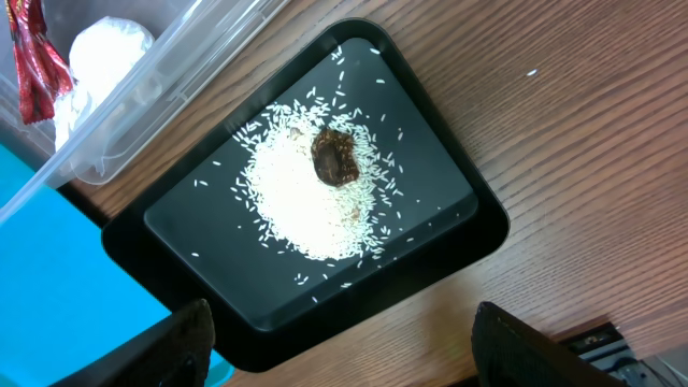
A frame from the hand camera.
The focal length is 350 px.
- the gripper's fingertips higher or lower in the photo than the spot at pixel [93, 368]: higher
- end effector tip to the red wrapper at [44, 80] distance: 0.268 meters
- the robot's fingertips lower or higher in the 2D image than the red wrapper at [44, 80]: lower
